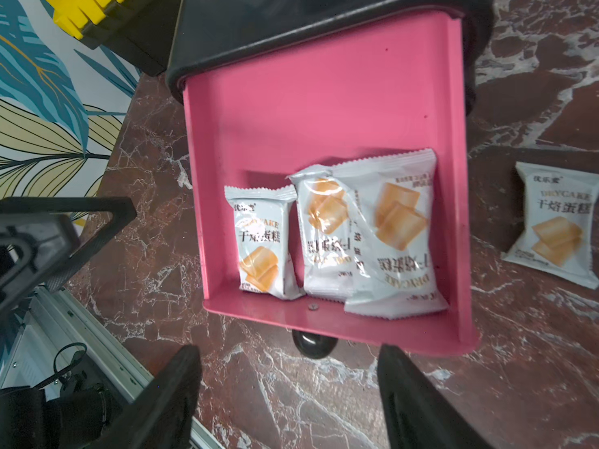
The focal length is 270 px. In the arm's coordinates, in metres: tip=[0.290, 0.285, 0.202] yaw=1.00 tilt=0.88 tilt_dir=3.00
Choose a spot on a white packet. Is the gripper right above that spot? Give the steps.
White packet: pixel (552, 248)
Going straight down, the gripper lands at: (340, 337)
Gap right in the image: about 0.129 m
Gap up in the image: about 0.053 m
Image right, in the arm's axes = (cos(yaw), sin(yaw)) = (cos(1.00), sin(1.00)) = (0.540, 0.841)
Image up, in the arm's axes = (-sin(yaw), cos(yaw)) = (-0.841, 0.540)
Move = gap right * image right + gap up * image up = 0.129 * (0.540, 0.841) + 0.053 * (-0.841, 0.540) = (0.025, 0.137) m
Target = tip + move = (0.290, 0.285) + (0.025, 0.137) = (0.315, 0.422) m
Distance to move = sqrt(0.025^2 + 0.137^2) = 0.139 m
Lined up (within 0.02 m)? 0.139 >= 0.02, so no
